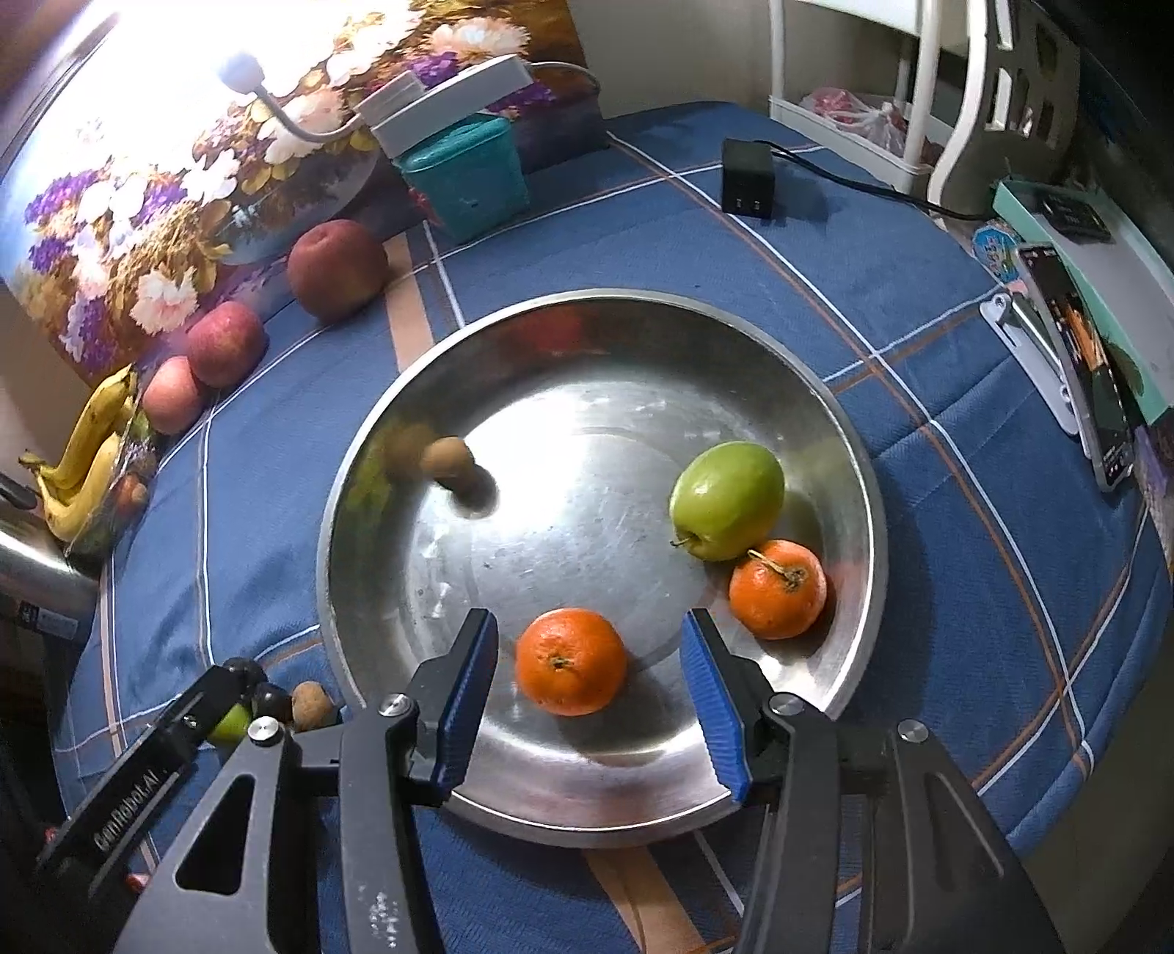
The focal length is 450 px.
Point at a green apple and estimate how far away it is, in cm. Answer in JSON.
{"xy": [727, 498], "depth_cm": 15.1}
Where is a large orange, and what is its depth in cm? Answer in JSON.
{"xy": [569, 657], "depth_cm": 14.3}
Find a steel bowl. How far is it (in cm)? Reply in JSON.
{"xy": [580, 398], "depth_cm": 21.9}
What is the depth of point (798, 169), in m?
0.278
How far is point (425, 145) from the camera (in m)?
0.224
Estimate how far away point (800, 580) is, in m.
0.141
